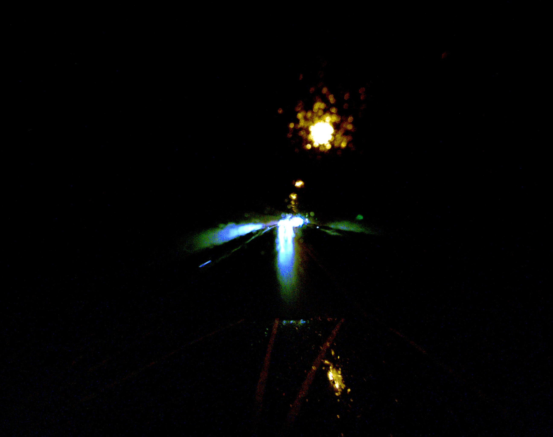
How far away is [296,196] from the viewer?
101 feet

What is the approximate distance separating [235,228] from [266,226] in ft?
69.6

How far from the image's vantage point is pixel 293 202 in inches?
1665

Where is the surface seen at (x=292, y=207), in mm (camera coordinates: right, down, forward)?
(4640, -3999, 59301)

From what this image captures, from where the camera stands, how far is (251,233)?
69.1ft

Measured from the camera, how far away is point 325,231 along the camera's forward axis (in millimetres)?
22487

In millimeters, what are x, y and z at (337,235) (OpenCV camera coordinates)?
(5375, 1348, 17310)

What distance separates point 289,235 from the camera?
19.0 metres

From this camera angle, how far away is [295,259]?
7.97 m

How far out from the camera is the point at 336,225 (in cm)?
2377

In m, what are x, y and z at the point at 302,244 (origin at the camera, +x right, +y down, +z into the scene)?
(1.57, 1.51, 12.44)

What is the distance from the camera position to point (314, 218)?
46.1 m

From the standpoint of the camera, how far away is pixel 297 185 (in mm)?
19509

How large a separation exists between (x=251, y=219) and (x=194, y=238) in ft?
49.9
